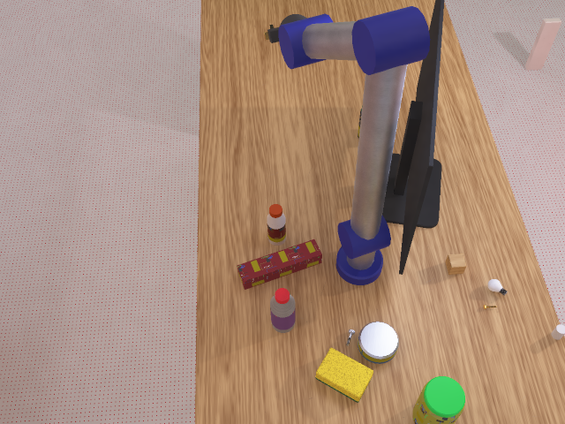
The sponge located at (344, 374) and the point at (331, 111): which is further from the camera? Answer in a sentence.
The more distant is the point at (331, 111).
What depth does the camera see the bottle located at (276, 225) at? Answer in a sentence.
I'd say 4.6 ft.
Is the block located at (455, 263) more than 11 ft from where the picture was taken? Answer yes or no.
no
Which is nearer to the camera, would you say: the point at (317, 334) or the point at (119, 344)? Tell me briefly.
Looks like the point at (317, 334).
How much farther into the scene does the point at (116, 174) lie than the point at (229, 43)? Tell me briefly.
About 3.0 ft further away.
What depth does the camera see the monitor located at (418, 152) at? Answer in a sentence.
The monitor located at (418, 152) sits about 4.2 ft away.
